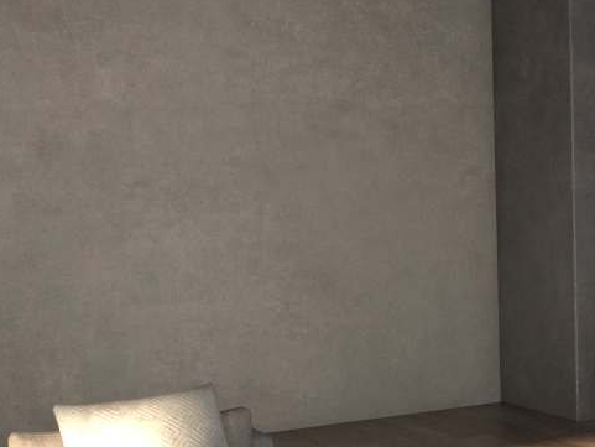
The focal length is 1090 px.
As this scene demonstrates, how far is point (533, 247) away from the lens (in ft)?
21.7

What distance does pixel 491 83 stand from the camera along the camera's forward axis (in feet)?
22.7

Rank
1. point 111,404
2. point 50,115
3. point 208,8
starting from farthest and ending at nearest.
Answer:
1. point 208,8
2. point 50,115
3. point 111,404

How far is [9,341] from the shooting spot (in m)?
5.65

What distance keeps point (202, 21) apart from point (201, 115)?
0.52 meters

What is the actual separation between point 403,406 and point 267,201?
1548 mm

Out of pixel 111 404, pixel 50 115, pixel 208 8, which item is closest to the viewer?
pixel 111 404

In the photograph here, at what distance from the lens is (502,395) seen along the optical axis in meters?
6.95

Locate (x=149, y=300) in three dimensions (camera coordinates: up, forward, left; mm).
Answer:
(-423, 5977, 818)

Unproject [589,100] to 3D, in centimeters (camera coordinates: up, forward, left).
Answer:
(69, 631, -166)

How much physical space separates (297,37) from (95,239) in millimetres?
1657

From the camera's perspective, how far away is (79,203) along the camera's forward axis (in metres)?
5.81

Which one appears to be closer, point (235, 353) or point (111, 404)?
point (111, 404)

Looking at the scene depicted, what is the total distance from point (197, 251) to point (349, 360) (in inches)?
46.1

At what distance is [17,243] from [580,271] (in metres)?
3.15

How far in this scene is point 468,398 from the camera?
22.6 feet

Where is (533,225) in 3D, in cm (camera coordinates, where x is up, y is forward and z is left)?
(-2, 660, -141)

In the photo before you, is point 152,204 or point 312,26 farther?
point 312,26

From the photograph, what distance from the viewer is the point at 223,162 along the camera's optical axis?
20.2 feet

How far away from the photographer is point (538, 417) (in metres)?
6.46

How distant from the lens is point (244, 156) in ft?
20.4

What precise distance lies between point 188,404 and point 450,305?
3659 mm

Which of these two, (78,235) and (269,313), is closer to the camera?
(78,235)
